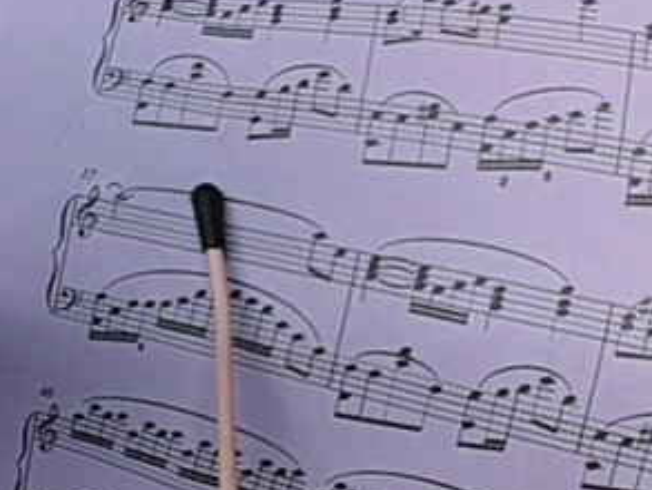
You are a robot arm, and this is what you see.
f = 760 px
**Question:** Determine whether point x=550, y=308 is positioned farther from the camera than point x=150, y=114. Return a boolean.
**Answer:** False

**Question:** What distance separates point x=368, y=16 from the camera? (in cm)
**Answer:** 13.6 cm

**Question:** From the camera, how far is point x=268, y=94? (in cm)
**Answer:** 14.1 cm

